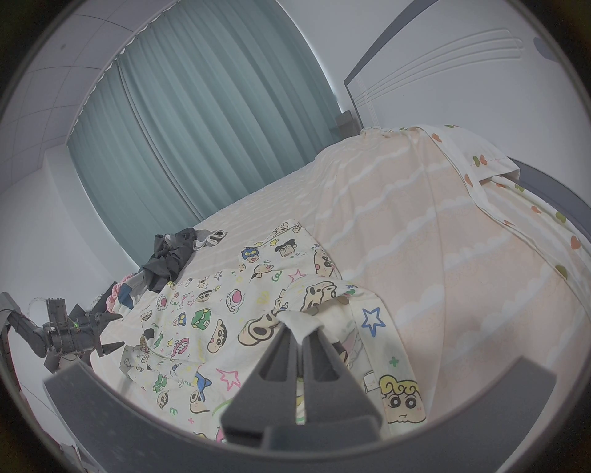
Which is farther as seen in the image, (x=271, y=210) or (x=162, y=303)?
(x=271, y=210)

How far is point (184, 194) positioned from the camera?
1.434m

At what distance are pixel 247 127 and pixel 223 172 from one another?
48.0cm

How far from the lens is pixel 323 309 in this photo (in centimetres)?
17.5

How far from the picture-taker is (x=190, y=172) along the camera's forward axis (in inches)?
52.98

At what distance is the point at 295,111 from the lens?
1.197 meters

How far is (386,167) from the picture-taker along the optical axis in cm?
23.8

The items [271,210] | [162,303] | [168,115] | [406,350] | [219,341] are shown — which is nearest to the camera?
[406,350]

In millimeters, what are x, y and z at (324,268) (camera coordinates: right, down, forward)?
(40, 44, 214)

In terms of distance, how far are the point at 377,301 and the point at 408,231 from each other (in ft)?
0.298

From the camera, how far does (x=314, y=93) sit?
112.0 cm

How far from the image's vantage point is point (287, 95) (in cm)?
111.6

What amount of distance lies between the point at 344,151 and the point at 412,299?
0.425 m

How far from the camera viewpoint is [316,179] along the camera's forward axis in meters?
0.575

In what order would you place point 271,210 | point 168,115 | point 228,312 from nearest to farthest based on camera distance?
point 228,312
point 271,210
point 168,115

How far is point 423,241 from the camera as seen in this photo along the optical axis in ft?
0.467

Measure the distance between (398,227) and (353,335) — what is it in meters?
0.136

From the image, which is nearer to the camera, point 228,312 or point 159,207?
point 228,312

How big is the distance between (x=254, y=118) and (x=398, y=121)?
1160 millimetres

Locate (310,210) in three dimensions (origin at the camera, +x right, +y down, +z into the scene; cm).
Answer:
(3.9, -6.6, 40.5)

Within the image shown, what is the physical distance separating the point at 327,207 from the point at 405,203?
0.164 metres

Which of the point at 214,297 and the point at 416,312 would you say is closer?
the point at 416,312

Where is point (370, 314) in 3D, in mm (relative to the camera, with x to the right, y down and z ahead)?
(71, 74, 133)
